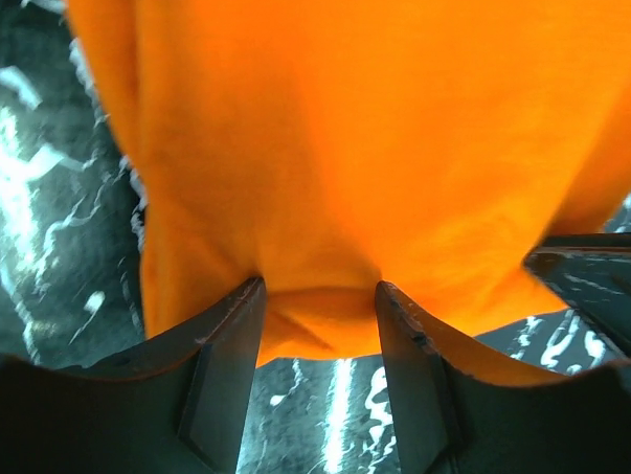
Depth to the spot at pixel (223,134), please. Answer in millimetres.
121
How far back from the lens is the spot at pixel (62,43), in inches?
4.3
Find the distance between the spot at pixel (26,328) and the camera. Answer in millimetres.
132
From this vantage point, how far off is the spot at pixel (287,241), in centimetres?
14.0
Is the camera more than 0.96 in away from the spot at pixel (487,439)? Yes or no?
Yes.
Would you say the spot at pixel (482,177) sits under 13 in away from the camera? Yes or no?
Yes.
